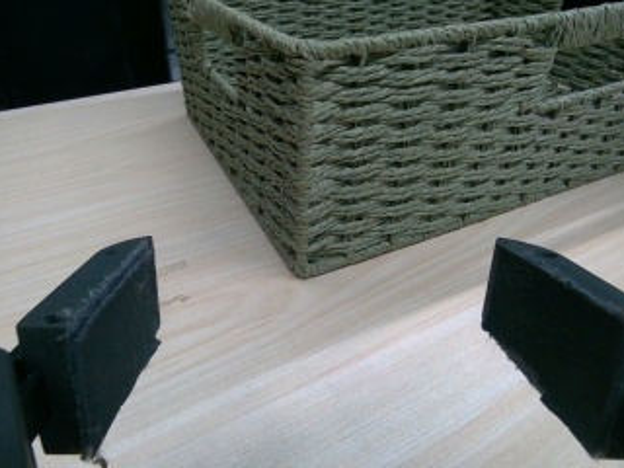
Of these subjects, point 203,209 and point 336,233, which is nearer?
point 336,233

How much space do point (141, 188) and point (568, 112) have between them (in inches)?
11.46

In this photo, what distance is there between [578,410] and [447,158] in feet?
0.59

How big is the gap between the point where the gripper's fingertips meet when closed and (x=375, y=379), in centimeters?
10.5

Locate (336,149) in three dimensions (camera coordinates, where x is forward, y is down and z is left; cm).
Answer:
(20.3, -4.0, -1.1)

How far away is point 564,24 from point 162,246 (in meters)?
0.26

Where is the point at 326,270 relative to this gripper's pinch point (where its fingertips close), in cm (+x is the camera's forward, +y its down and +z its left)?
(13.0, 1.3, -0.6)

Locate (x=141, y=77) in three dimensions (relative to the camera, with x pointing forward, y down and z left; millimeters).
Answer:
(1219, -465, 505)

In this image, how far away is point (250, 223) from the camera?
28.1 centimetres

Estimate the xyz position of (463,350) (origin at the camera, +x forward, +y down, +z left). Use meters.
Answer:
(0.210, 0.056, -0.073)

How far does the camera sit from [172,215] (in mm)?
285

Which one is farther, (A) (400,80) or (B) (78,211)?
(B) (78,211)

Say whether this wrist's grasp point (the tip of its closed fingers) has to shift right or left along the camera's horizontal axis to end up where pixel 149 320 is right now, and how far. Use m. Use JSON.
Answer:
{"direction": "left", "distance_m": 0.039}

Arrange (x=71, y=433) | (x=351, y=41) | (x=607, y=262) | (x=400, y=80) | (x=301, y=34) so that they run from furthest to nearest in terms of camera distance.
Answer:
(x=301, y=34) > (x=607, y=262) > (x=400, y=80) > (x=351, y=41) > (x=71, y=433)

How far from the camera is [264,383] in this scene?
0.19 metres

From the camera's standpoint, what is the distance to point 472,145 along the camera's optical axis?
0.804 ft

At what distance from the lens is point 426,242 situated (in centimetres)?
27.0

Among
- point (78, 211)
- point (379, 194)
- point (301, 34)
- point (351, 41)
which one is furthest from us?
point (301, 34)

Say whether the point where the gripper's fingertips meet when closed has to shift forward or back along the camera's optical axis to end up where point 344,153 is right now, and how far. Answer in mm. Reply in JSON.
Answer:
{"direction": "forward", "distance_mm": 93}

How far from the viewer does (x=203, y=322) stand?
0.22 metres

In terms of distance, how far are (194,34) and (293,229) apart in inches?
7.39

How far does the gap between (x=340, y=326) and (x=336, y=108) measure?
0.352 ft

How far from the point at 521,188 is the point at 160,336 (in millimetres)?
243

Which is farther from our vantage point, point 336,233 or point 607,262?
point 607,262

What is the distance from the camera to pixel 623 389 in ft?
0.23

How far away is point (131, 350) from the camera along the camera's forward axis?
0.278 feet

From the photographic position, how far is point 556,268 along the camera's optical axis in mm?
86
